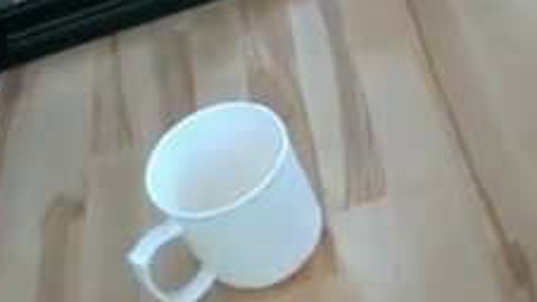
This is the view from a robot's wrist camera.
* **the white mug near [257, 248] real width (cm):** 9.9
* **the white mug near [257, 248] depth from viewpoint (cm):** 45.2
